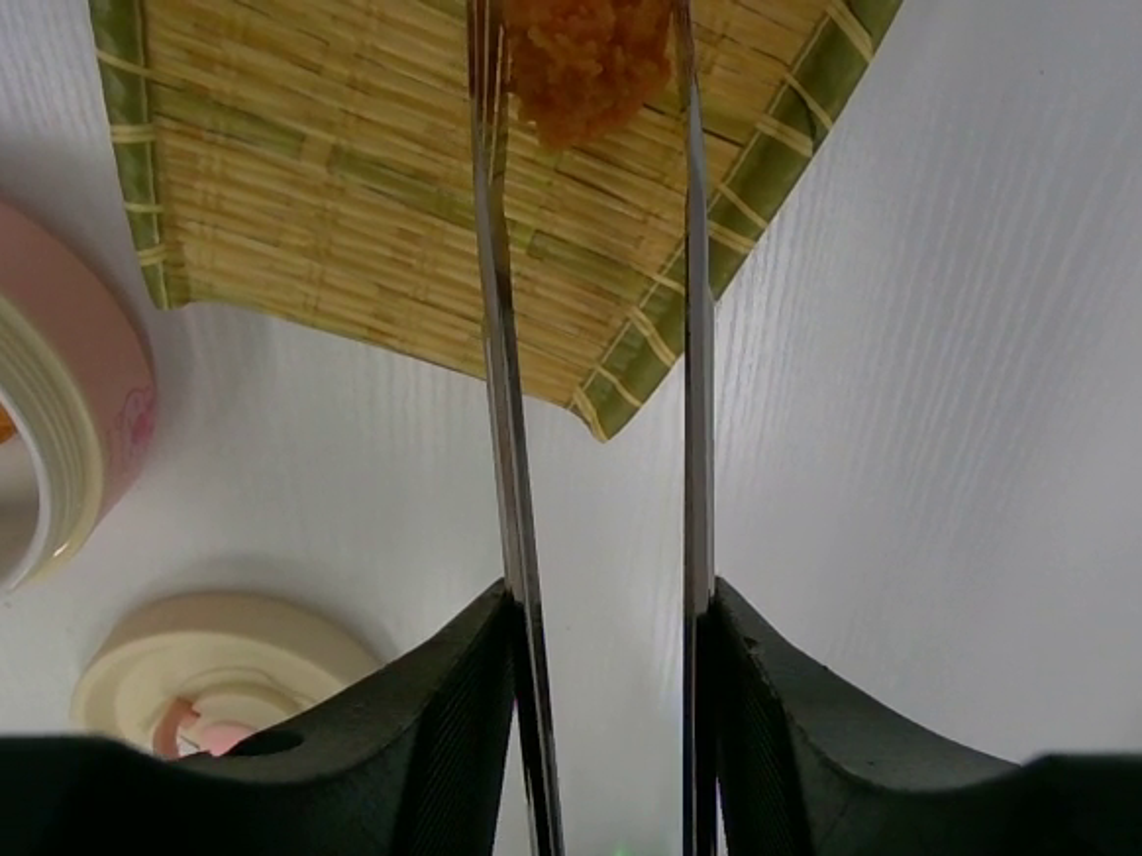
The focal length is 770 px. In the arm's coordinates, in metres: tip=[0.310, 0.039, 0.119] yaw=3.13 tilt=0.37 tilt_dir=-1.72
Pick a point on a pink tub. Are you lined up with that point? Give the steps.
Pink tub: pixel (89, 334)
Going straight down, the gripper lands at: (597, 419)
Gap right in the image ≈ -0.133 m
Gap up in the image ≈ 0.024 m
Image right, in the arm's axes = (cos(yaw), sin(yaw)) = (cos(3.13), sin(3.13)) = (-1.000, 0.012)
Image up, in the arm's axes = (-sin(yaw), cos(yaw)) = (-0.012, -1.000)
Move = gap right × image right + gap up × image up = -0.133 × (-1.000, 0.012) + 0.024 × (-0.012, -1.000) = (0.133, -0.026) m
New position = tip + move = (0.310, 0.039) + (0.133, -0.026) = (0.443, 0.013) m
Distance to move = √(0.133² + (-0.026)²) = 0.136 m
Lined up (within 0.02 m)? 0.136 ≥ 0.02, so no
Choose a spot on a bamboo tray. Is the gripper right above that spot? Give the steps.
Bamboo tray: pixel (295, 197)
Going straight down, the gripper lands at: (597, 419)
Gap right in the image ≈ -0.075 m
Gap up in the image ≈ 0.058 m
Image right, in the arm's axes = (cos(yaw), sin(yaw)) = (cos(3.13), sin(3.13)) = (-1.000, 0.012)
Image up, in the arm's axes = (-sin(yaw), cos(yaw)) = (-0.012, -1.000)
Move = gap right × image right + gap up × image up = -0.075 × (-1.000, 0.012) + 0.058 × (-0.012, -1.000) = (0.074, -0.059) m
New position = tip + move = (0.310, 0.039) + (0.074, -0.059) = (0.384, -0.020) m
Distance to move = √(0.074² + (-0.059)²) = 0.095 m
Lined up (within 0.02 m)? 0.095 ≥ 0.02, so no
